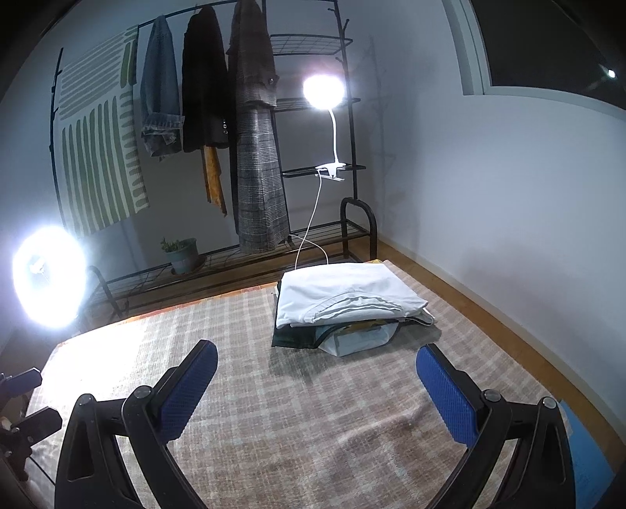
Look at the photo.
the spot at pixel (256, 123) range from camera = 0.613 meters
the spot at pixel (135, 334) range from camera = 0.465 meters
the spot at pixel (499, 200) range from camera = 0.682 meters
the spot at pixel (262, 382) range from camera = 0.355 meters
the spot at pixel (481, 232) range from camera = 0.808 meters
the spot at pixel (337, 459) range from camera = 0.232 meters
